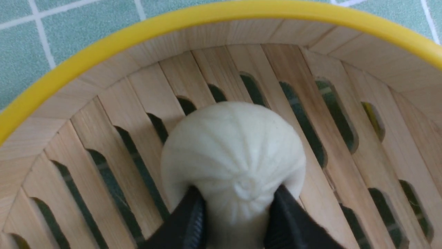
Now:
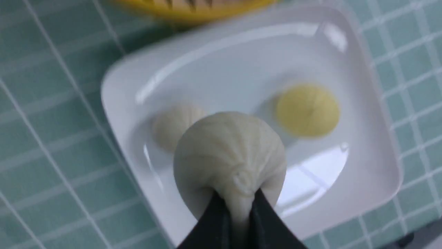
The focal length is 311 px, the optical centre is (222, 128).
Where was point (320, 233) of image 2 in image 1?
out of view
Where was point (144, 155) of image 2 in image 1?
out of view
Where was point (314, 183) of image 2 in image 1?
out of view
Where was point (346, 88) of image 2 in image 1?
out of view
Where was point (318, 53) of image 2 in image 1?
out of view
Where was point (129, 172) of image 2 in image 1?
out of view
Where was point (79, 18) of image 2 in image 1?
out of view
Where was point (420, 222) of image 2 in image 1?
out of view
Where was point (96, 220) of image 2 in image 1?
out of view
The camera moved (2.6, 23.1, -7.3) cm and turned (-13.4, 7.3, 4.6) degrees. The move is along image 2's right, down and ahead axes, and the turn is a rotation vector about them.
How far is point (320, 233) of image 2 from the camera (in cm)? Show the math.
Same point in image 1: out of view, so can't triangulate
Estimated depth ≈ 33.5 cm
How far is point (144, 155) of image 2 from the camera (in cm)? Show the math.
Same point in image 1: out of view, so can't triangulate
Estimated depth ≈ 27.4 cm
